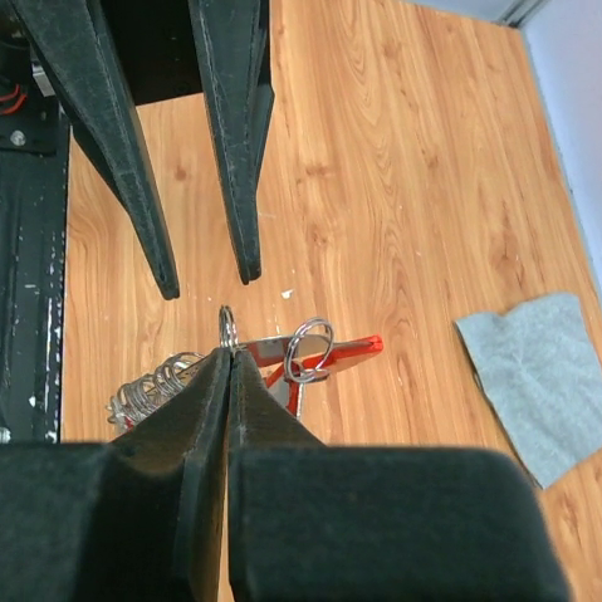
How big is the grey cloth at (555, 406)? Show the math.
True span ≈ 19.2 cm
Edge pixels: (515, 310), (579, 462)
Span in the image = √((579 − 515)² + (462 − 310)²) = 165 px
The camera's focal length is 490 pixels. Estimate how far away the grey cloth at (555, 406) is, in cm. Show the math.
Distance = focal length × true span ÷ span in the image = 490 × 19.2 ÷ 165 = 57.0 cm
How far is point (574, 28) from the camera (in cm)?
75.6
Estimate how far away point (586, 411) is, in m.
0.59
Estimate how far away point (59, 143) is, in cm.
49.6
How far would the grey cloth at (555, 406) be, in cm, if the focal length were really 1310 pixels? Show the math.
Distance = focal length × true span ÷ span in the image = 1310 × 19.2 ÷ 165 = 152.4 cm
